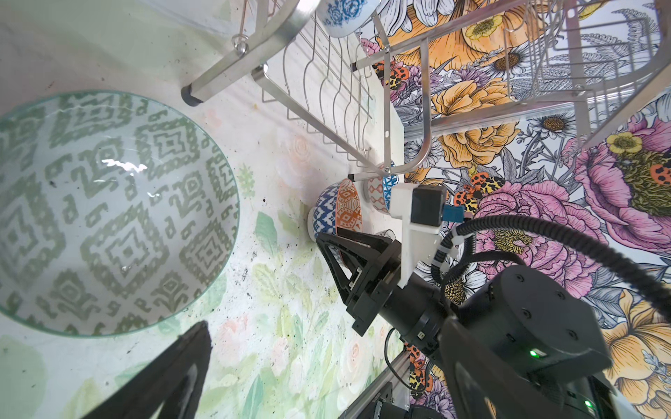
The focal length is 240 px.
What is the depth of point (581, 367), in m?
0.15
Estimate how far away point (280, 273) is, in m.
0.29
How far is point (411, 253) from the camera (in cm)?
22.4
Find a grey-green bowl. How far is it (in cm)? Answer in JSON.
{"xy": [109, 210], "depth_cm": 15.2}
